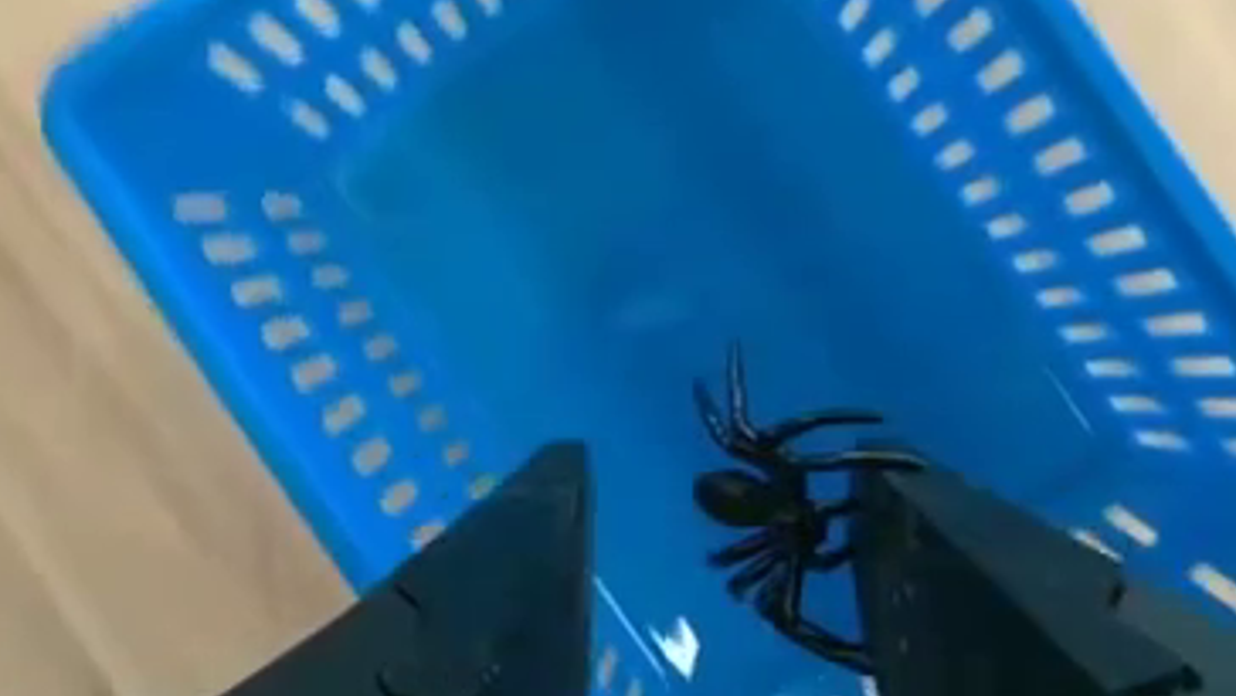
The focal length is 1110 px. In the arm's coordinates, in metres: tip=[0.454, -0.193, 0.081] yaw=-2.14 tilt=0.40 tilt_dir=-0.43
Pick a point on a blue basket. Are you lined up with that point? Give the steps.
Blue basket: pixel (548, 130)
Spot straight below the gripper: (723, 425)
Error right in the image ≈ -0.030 m
Error up in the image ≈ 0.051 m
Image right, in the arm's axes = (cos(yaw), sin(yaw)) = (cos(-2.14), sin(-2.14)) = (-0.539, -0.842)
Image up, in the arm's axes = (-sin(yaw), cos(yaw)) = (0.842, -0.539)
Move = error right · image right + error up · image up = -0.030 · (-0.539, -0.842) + 0.051 · (0.842, -0.539) = (0.059, -0.002) m
Target = tip + move = (0.454, -0.193) + (0.059, -0.002) = (0.513, -0.195) m
Distance to move = √(0.059² + (-0.002)²) = 0.059 m
Lined up (within 0.02 m)? 0.059 ≥ 0.02, so no
